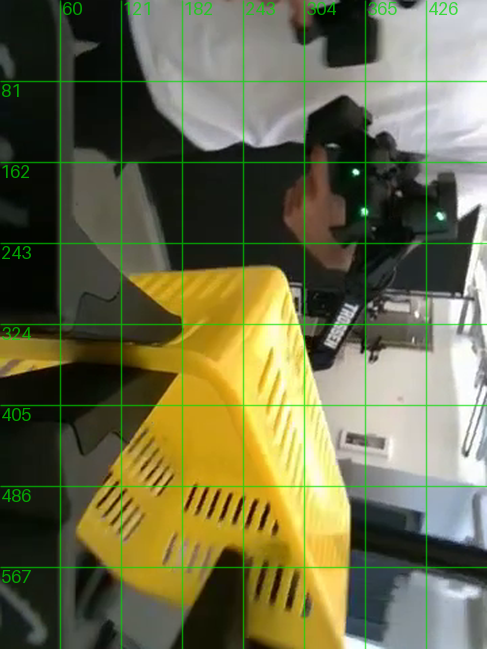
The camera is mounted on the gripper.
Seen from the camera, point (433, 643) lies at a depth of 373.5 cm.
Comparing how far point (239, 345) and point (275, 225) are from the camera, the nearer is point (239, 345).
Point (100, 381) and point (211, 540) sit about 15.7 cm from each other.
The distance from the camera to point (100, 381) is 8.1 cm.
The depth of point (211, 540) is 20.8 cm.
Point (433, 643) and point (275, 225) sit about 377.1 cm from each other.
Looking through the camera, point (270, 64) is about 55.0 cm away.
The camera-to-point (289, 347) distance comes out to 12.9 cm.
